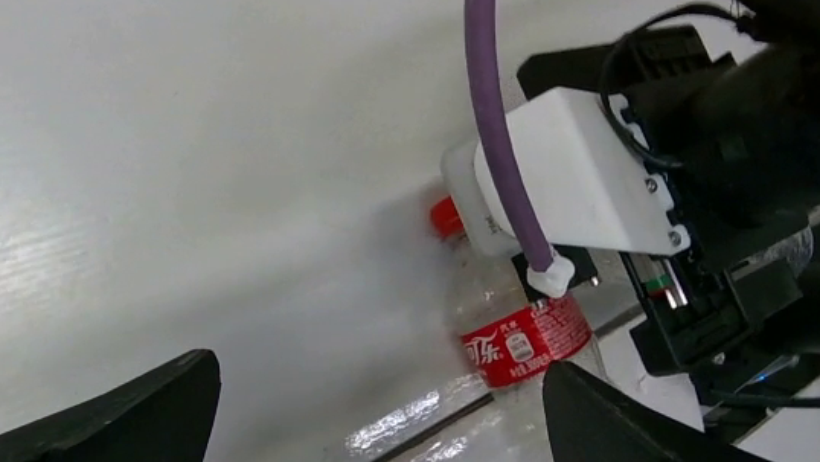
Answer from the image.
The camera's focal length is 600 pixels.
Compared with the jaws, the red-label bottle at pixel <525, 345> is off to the right.
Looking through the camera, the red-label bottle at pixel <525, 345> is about 0.284 m away.
